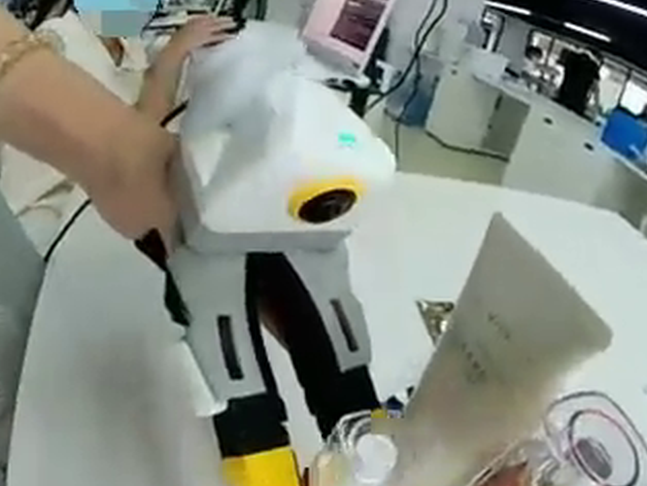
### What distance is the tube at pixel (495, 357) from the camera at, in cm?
Looks like 13.3 centimetres.

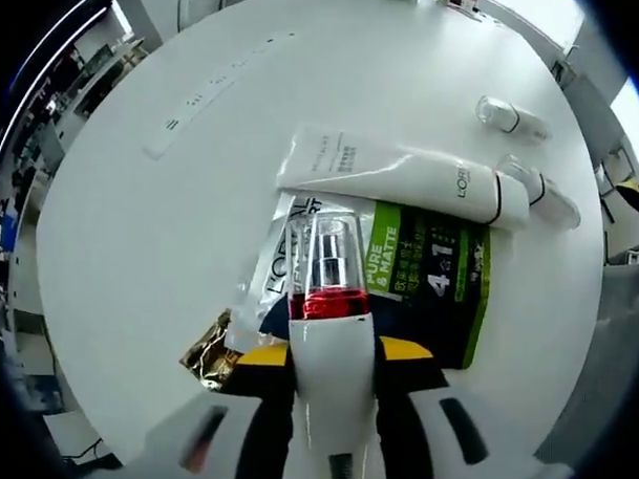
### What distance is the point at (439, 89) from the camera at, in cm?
Looks like 18.0 centimetres.

